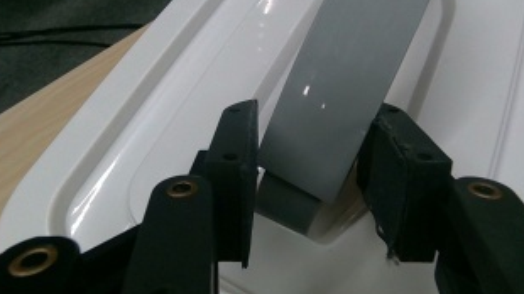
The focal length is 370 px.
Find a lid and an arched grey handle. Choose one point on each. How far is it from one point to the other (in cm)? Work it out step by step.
Lid: pixel (513, 38), depth: about 18.4 cm
Arched grey handle: pixel (360, 54), depth: about 9.6 cm
Gap in the image plane: about 9.9 cm
Depth gap = 18.4 - 9.6 = 8.8 cm
Distance = sqrt(gap in the image plane^2 + depth gap^2) = sqrt(9.9^2 + 8.8^2) = 13.2 cm
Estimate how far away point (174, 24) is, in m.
0.216
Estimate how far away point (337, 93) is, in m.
0.096
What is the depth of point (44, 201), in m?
0.165
